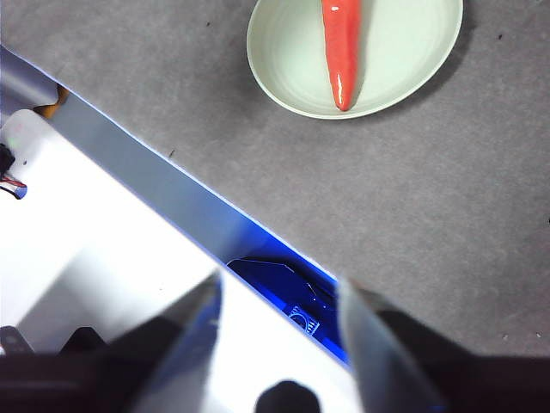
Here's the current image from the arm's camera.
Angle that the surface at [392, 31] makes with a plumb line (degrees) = 89
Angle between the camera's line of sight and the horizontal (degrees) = 67
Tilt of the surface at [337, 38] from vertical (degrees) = 73
